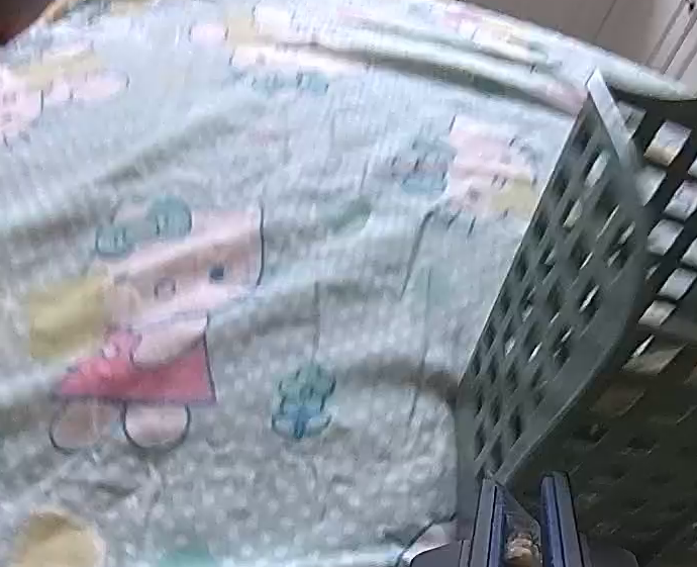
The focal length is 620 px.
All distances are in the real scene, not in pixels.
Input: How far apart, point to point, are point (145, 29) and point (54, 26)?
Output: 6.5 cm
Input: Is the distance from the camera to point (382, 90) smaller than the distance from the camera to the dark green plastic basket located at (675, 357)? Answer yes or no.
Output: no
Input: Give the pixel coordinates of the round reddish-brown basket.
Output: can't see any round reddish-brown basket
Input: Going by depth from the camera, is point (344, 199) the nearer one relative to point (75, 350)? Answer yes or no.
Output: no
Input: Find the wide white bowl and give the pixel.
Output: wide white bowl not found
